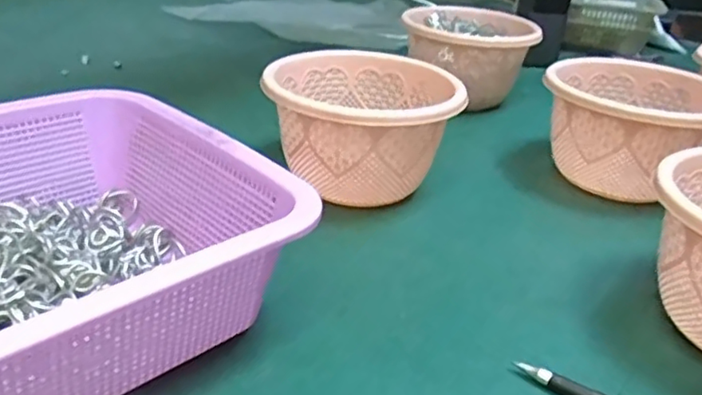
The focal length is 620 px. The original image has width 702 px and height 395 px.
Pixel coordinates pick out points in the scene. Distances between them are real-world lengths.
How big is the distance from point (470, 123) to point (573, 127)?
6.63 inches

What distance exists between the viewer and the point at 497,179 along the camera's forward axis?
1.703 feet

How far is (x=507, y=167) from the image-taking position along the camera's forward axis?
53.7cm

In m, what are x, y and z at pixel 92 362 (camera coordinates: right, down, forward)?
(-0.116, 0.074, 0.279)

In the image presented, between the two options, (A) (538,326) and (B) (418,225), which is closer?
(A) (538,326)

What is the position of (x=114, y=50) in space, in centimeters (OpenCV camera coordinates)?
(-27.8, -17.3, 72.6)

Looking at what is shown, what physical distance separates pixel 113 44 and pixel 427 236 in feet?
1.648

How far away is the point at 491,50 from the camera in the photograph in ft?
2.011

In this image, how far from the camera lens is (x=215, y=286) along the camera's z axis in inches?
12.05

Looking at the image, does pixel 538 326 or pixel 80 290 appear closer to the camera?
pixel 80 290

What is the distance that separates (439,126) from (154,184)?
0.645 ft

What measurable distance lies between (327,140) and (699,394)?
0.258m

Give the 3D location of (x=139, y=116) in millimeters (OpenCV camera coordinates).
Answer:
(-137, -52, 399)

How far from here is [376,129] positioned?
16.11 inches

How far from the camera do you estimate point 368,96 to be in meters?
0.527

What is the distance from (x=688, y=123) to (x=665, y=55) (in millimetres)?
614

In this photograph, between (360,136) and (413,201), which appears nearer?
(360,136)

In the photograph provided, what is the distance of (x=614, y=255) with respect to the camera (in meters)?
0.429

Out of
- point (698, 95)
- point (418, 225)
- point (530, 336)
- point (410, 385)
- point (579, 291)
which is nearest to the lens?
point (410, 385)

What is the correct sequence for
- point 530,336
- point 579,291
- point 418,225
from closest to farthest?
point 530,336, point 579,291, point 418,225

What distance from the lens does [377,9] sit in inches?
38.28

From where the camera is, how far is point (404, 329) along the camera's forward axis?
353mm

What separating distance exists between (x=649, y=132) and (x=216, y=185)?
31.0 centimetres
